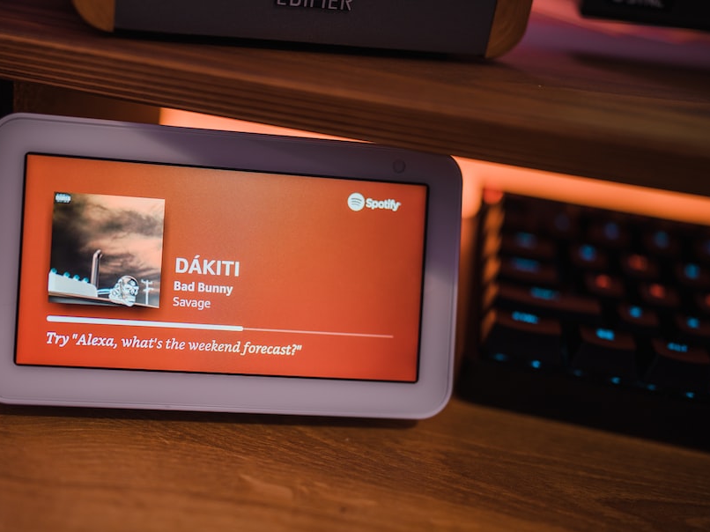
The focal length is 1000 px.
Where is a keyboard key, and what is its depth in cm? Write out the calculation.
Position in the image: (548, 303)
Edge pixels: (496, 294), (602, 312)
Span in the image = √((602 - 496)² + (312 - 294)²) = 108 px
True span ≈ 3.7 cm
Distance = focal length × true span / span in the image = 1000 × 3.7 / 108 = 34.3 cm
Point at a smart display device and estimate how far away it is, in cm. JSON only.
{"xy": [214, 270], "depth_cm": 31.1}
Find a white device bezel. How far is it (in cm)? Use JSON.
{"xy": [195, 383], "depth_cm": 31.2}
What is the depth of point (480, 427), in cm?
32.9
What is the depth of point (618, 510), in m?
0.297
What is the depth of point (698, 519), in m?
0.297
